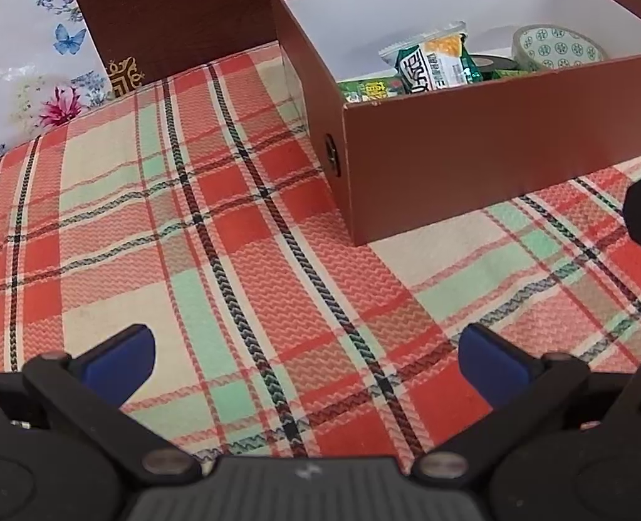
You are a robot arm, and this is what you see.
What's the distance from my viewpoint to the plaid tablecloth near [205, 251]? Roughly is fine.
301 mm
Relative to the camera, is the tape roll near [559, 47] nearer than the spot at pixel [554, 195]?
No
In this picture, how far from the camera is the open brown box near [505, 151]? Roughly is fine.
254 mm
